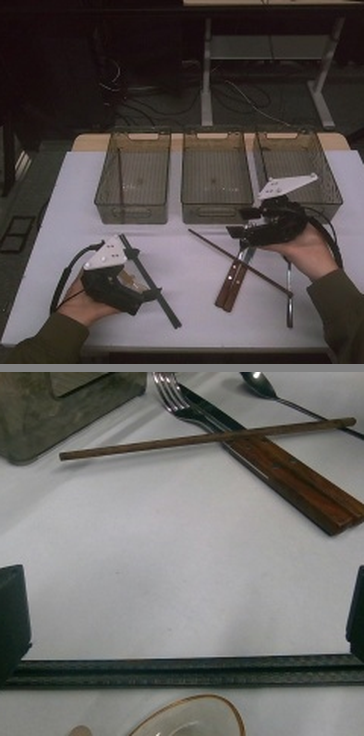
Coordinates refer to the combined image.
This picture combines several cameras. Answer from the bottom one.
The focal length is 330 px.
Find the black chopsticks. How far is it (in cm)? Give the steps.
Location: (193, 671)
Edges: (192, 659), (193, 687)
Apparent size = sqrt((193 - 192)**2 + (687 - 659)**2) = 28 px
Physical size ~ 1.1 cm
Distance = focal length * physical size / apparent size = 330 * 1.1 / 28 = 13.0 cm
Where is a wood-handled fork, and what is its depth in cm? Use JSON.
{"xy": [259, 443], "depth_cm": 23.9}
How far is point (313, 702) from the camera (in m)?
0.13
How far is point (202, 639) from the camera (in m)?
0.15
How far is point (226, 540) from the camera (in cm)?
18.7
